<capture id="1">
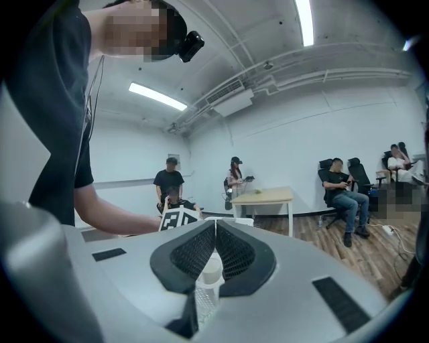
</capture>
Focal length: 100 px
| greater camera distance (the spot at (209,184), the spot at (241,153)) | the spot at (209,184) |
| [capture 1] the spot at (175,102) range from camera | 1.8 m |
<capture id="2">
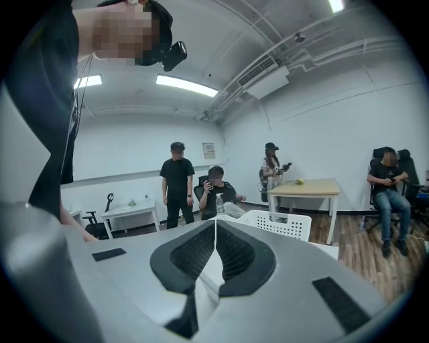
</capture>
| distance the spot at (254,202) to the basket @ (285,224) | 2.8 m |
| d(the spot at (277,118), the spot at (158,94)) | 3.0 m |
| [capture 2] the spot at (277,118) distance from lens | 2.0 m |
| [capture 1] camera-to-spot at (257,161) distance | 2.4 m |
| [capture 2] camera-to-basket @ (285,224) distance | 0.3 m |
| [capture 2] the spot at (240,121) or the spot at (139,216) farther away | the spot at (240,121) |
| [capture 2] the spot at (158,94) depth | 2.0 m |
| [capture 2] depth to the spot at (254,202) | 2.9 m |
